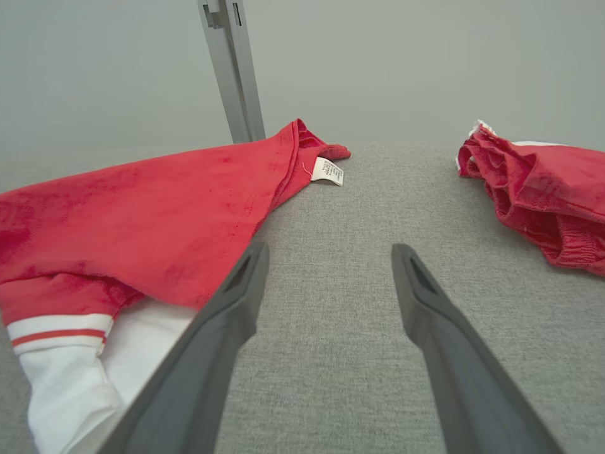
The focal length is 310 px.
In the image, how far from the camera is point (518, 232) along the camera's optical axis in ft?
0.685

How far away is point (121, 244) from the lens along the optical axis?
19.2cm

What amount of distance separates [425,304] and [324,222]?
168 millimetres

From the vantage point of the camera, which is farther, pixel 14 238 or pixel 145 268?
pixel 14 238

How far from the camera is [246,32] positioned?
1.904 feet

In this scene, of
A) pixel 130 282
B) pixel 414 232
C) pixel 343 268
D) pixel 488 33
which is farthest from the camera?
pixel 488 33

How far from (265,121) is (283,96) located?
0.226 ft

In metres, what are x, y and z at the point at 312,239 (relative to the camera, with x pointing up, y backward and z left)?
(-0.010, -0.230, -0.007)

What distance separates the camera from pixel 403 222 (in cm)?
23.8

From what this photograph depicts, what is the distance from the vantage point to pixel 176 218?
0.222 meters

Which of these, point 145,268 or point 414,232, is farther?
point 414,232

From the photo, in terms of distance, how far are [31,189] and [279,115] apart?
0.516 metres

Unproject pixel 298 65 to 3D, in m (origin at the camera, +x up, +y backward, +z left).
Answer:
(0.317, -0.607, 0.008)

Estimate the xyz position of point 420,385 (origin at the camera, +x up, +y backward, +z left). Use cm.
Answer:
(-7.7, -14.7, -5.7)

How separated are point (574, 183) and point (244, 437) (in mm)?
219

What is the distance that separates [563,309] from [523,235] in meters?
0.057

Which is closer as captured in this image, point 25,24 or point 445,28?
point 445,28

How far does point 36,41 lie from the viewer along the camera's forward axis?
2.042ft

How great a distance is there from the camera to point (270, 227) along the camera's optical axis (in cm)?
24.4

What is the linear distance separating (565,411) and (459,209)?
15.2 cm

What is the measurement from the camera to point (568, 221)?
0.588ft

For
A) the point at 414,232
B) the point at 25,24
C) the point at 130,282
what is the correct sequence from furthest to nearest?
the point at 25,24
the point at 414,232
the point at 130,282

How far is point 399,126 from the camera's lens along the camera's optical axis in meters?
0.663
